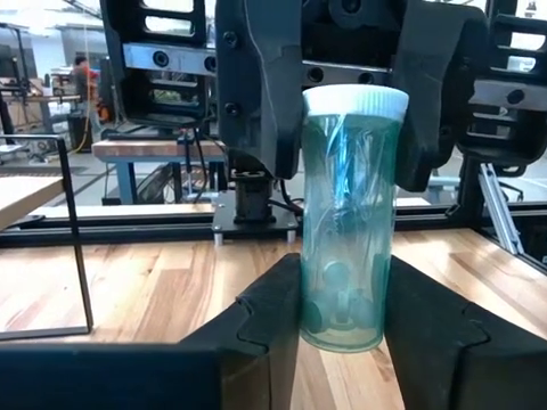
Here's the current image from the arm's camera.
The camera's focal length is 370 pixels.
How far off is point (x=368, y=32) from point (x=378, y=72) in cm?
1.7 centimeters

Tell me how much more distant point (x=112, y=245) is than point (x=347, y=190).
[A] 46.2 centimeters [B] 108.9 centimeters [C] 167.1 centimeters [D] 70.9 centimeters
A

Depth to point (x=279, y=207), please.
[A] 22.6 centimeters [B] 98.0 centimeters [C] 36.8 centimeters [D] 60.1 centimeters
D

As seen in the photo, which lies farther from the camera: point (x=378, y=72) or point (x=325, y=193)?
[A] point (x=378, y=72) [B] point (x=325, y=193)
A

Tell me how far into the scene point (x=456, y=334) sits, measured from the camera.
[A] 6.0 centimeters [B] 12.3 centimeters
A

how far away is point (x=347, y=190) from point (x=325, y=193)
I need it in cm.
0.6 centimeters

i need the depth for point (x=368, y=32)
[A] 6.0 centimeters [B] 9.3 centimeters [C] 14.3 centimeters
C

